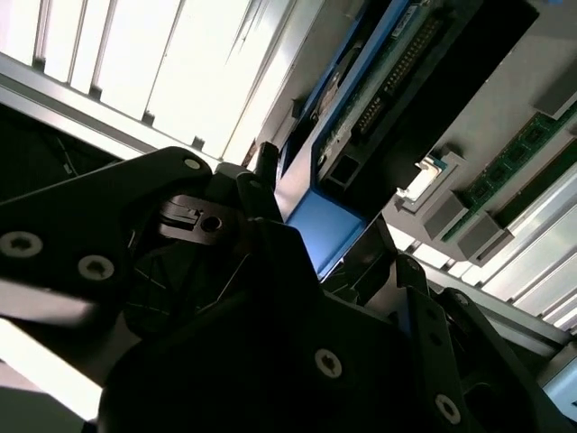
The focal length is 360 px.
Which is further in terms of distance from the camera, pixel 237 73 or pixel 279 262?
pixel 237 73

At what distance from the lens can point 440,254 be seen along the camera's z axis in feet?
1.025

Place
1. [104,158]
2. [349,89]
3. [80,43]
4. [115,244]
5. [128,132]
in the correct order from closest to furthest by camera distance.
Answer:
[115,244], [349,89], [80,43], [128,132], [104,158]

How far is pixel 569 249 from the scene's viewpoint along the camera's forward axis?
0.999 feet

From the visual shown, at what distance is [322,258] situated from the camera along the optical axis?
4.76 inches

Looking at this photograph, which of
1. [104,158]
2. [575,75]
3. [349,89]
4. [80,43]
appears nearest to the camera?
[349,89]

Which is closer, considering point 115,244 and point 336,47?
point 115,244

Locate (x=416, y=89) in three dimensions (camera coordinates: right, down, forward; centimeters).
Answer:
(3.5, -3.4, 9.5)

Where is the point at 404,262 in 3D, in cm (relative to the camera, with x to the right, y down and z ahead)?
(4.1, 1.7, 12.5)

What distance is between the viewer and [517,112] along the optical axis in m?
0.240

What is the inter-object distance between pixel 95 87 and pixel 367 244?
22.8 centimetres

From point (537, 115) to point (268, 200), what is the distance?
22.5 centimetres

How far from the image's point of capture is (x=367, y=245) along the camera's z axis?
0.136 m

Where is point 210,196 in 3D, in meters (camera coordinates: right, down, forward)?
(-0.023, -0.006, 0.106)

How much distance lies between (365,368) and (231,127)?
221 millimetres

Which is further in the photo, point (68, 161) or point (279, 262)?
point (68, 161)

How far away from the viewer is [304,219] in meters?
0.114

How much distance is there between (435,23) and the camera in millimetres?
91

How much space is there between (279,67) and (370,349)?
8.20 inches

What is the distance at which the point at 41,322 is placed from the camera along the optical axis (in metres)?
0.060

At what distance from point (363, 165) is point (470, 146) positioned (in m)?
0.185

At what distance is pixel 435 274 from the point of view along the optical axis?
325 millimetres

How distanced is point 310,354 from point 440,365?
33 mm
